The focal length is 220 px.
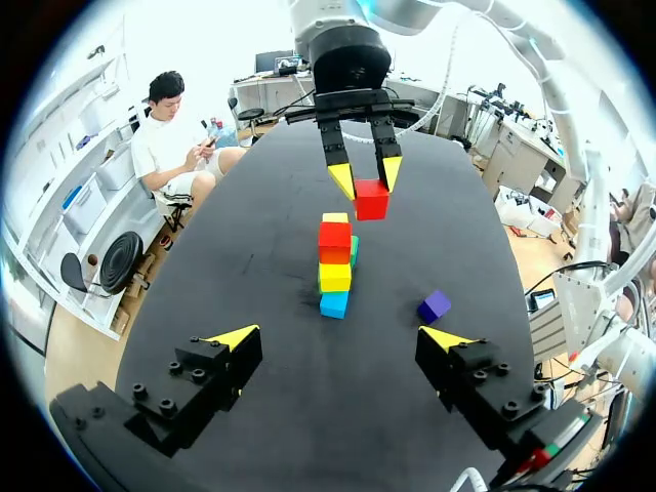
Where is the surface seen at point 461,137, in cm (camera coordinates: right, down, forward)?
(147.7, -135.1, 201.4)

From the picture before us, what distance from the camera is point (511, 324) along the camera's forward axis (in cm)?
26.0

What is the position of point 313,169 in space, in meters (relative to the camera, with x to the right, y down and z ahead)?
(-0.058, -0.190, 0.479)

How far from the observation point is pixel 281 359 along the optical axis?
239 millimetres

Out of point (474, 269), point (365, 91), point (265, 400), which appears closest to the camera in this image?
point (365, 91)

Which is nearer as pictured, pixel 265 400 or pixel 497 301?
pixel 265 400

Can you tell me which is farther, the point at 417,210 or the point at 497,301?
the point at 417,210

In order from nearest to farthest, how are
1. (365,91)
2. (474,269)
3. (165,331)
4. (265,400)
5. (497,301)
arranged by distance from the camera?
(365,91), (265,400), (165,331), (497,301), (474,269)

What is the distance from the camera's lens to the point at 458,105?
2077 millimetres

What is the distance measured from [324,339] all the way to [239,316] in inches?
4.81

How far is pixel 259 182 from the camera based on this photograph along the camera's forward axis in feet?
1.463

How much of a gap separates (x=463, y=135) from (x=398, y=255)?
2.926 m

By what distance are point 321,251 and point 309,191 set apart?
10.27 inches

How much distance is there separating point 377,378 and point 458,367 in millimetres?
201

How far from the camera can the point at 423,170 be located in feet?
1.649

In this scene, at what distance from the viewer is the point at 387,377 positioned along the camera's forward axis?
22.8 centimetres

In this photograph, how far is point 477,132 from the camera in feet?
6.609

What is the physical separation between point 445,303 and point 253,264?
0.286 meters

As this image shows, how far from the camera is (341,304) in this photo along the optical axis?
25.6cm

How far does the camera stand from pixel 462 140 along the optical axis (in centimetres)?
200.1

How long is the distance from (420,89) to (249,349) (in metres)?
3.115

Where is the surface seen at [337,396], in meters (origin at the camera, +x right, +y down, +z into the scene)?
(0.000, 0.171, 0.214)

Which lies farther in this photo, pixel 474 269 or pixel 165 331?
pixel 474 269
